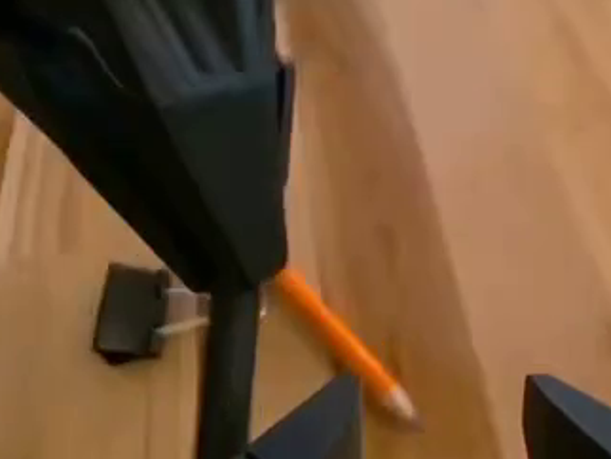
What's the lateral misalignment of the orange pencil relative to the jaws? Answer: 0.024 metres to the left, roughly.
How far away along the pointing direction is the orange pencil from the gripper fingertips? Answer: Something like 0.072 metres.
